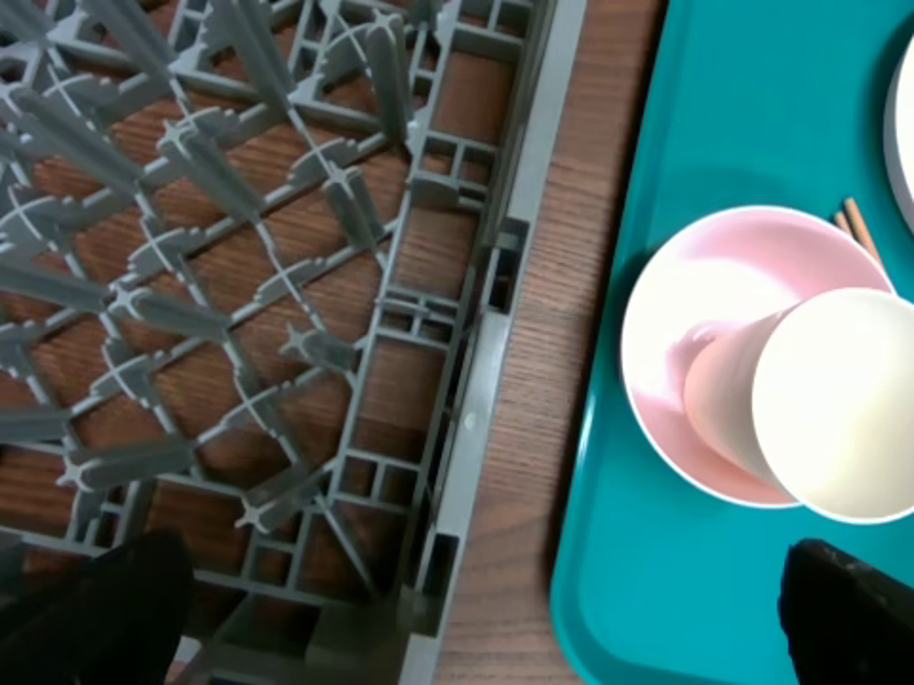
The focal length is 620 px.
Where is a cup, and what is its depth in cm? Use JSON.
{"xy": [827, 389], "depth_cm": 21.4}
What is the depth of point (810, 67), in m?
0.31
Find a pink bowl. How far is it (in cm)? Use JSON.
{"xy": [756, 257], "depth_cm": 27.2}
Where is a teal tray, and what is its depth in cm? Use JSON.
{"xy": [760, 134], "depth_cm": 30.1}
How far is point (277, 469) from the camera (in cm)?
26.8
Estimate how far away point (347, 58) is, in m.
0.27
